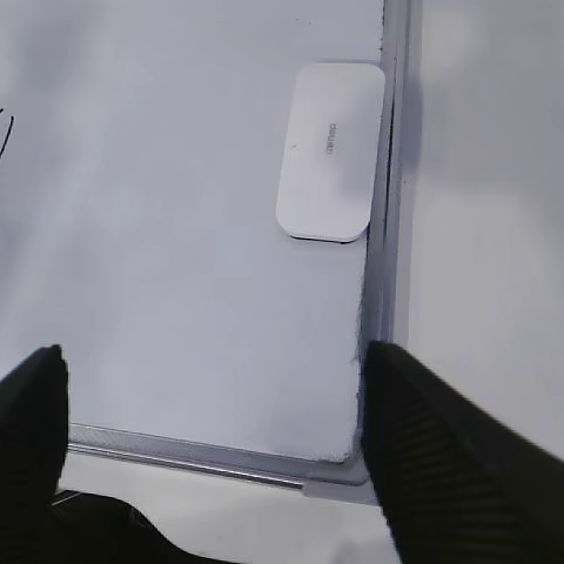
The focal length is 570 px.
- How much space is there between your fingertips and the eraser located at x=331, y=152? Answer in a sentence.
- The gap from the gripper tips to the eraser located at x=331, y=152 is around 29.2 centimeters.
